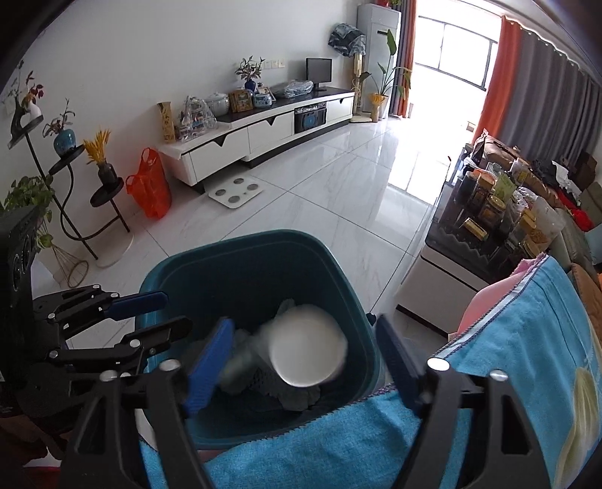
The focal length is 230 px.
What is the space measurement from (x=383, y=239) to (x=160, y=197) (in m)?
1.380

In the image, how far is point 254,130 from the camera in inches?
58.04

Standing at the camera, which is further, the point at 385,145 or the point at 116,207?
the point at 385,145

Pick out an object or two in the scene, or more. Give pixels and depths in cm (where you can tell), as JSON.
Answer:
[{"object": "orange bag", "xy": [150, 184], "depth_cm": 112.1}, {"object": "white scale", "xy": [235, 192], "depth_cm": 144.2}, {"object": "TV cabinet", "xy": [263, 127], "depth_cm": 152.0}, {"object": "plant stand", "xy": [107, 193]}, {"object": "blue towel", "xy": [507, 357]}]

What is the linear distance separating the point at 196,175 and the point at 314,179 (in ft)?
2.653

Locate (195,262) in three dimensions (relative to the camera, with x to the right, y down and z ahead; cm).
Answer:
(-11.6, 0.1, 23.1)

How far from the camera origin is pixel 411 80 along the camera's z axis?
2.336m

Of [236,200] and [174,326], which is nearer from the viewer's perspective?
[174,326]

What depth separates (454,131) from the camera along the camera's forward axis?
2619 millimetres

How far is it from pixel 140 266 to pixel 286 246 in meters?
1.180

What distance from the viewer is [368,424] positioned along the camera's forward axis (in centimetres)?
9.8

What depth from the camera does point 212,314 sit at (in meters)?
0.273

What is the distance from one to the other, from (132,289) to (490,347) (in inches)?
51.93

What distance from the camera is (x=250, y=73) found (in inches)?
54.90

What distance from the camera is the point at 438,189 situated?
1.628 metres

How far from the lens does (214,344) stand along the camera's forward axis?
8.8 centimetres

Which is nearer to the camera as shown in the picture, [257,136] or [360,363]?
[360,363]

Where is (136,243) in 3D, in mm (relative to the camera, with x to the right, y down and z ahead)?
(-1017, -110, 1146)
